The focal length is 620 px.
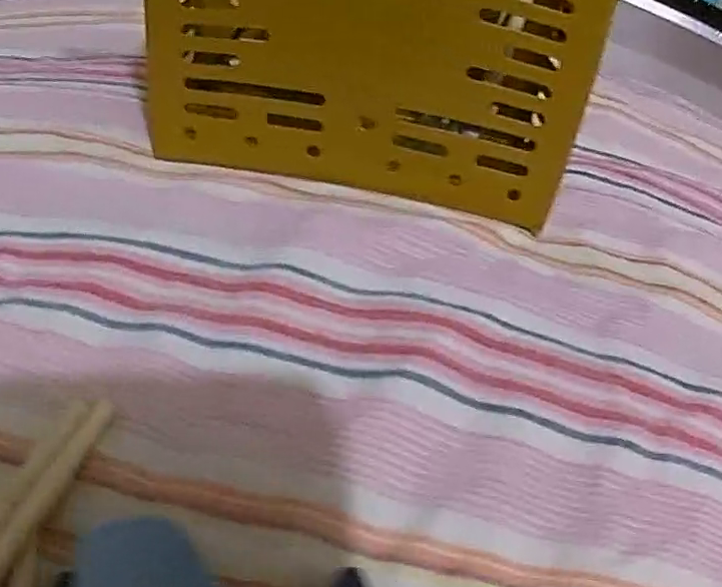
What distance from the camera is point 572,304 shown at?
0.642 feet

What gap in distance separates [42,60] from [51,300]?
0.620ft

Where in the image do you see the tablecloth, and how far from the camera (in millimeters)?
(605, 387), 172 millimeters

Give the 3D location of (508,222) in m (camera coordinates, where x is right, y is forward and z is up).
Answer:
(0.056, 0.227, 0.028)

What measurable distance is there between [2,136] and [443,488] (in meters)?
0.216

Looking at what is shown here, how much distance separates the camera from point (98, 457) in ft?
0.415

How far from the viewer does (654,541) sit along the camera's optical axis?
13.8 cm

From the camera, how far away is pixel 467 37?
18.7 centimetres

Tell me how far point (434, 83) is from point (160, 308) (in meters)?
0.115

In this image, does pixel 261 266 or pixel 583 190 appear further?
pixel 583 190

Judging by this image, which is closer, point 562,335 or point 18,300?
point 18,300

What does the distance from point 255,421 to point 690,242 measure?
0.680 feet

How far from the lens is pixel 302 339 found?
0.163 meters

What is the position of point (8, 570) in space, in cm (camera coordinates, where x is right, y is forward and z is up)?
(-7.1, 10.1, -5.5)

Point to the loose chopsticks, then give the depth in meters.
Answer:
(14, 537), 0.104 meters

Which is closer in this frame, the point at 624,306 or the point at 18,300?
the point at 18,300

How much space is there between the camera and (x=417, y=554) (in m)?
0.125

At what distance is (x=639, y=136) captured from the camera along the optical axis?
12.06 inches

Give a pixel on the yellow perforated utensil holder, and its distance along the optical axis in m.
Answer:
(375, 26), 0.187 m

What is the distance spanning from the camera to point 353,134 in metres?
0.214
